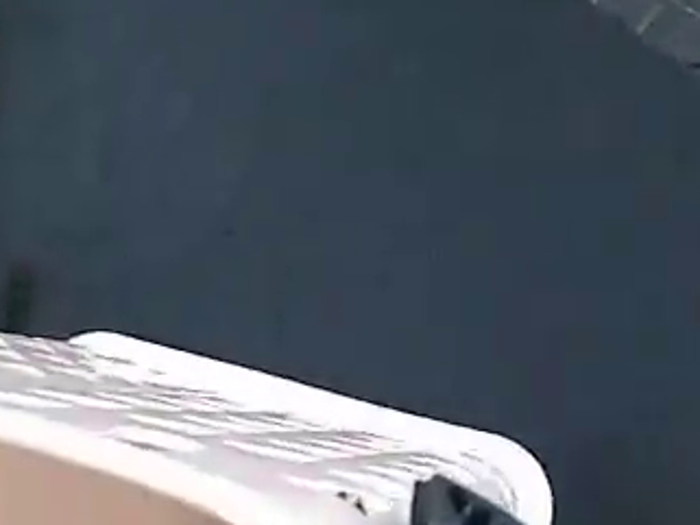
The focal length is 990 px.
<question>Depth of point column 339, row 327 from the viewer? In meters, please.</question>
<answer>0.317 meters.</answer>
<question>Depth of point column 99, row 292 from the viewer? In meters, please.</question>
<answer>0.312 meters.</answer>
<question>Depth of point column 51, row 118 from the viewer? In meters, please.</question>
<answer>0.329 meters.</answer>
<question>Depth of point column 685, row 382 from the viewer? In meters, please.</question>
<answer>0.324 meters.</answer>
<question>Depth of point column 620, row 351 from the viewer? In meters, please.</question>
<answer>0.325 meters.</answer>
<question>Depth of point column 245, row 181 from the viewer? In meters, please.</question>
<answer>0.329 meters.</answer>
